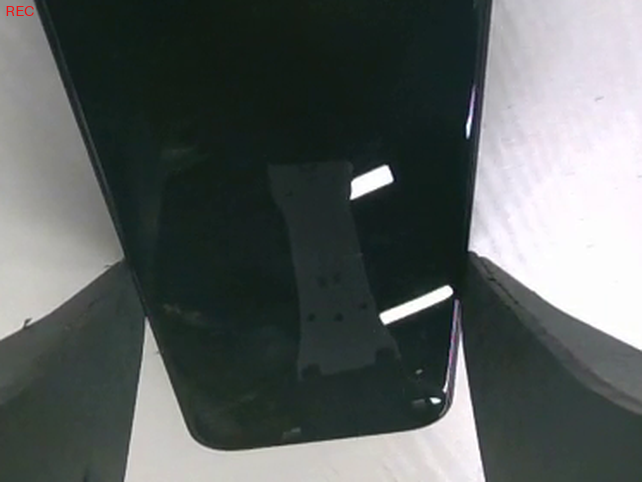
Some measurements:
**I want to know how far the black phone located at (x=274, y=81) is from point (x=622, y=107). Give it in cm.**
around 6.9 cm

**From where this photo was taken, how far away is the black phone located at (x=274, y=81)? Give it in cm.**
around 11.2 cm

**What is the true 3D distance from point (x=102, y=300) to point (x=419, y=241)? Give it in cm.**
around 6.2 cm

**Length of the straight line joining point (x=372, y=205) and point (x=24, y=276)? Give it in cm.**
around 8.4 cm

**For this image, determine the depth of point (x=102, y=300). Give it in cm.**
around 11.9 cm

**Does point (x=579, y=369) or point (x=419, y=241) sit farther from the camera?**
point (x=419, y=241)

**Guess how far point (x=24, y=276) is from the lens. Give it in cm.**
around 15.5 cm

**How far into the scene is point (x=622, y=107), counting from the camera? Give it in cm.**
around 13.0 cm

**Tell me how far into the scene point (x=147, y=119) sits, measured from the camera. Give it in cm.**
around 11.5 cm

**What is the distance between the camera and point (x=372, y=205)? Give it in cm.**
around 13.1 cm

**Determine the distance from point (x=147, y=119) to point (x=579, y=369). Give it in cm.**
around 7.8 cm

